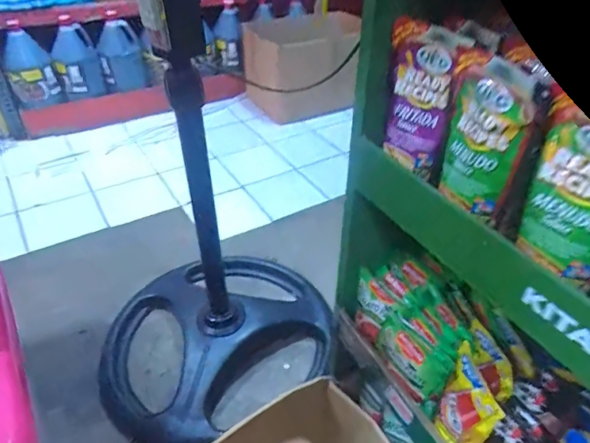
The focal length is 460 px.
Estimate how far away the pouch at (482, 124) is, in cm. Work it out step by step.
Edges: (502, 58), (476, 216)
Physical size: about 13.0 cm
Size in the image = sqrt((502 - 476)^2 + (216 - 58)^2) = 160 px
Depth = focal length * physical size / size in the image = 460 * 13.0 / 160 = 37.4 cm
